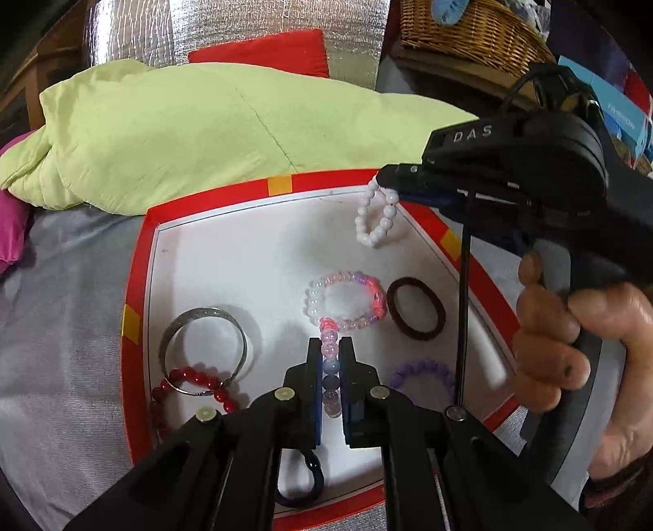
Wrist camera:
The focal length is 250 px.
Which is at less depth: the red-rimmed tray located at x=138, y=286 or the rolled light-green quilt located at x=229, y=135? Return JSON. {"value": "red-rimmed tray"}
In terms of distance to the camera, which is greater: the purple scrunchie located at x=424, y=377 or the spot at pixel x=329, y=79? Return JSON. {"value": "spot at pixel x=329, y=79"}
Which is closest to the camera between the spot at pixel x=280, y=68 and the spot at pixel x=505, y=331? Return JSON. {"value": "spot at pixel x=505, y=331"}
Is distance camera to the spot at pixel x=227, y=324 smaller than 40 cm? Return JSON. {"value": true}
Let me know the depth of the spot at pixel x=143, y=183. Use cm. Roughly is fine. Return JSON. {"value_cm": 21}
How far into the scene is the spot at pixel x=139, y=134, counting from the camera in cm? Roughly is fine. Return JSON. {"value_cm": 17}
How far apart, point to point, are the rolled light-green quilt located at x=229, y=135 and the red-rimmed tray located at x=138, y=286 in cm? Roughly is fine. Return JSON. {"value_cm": 17}
